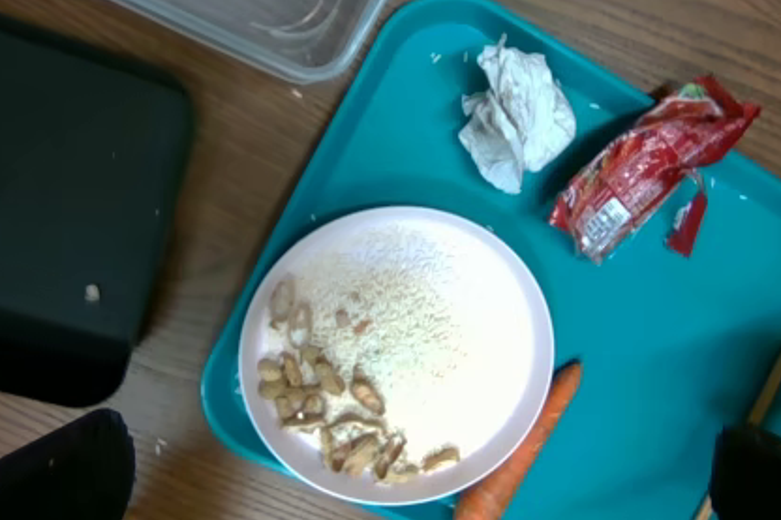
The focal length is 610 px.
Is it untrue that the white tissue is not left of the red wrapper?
Yes.
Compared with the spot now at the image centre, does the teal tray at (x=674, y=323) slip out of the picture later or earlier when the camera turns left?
Earlier.
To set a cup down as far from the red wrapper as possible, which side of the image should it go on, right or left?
Left.
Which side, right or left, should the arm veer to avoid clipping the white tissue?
Left.
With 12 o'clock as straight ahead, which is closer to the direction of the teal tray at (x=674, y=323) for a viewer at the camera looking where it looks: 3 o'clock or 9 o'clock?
3 o'clock.
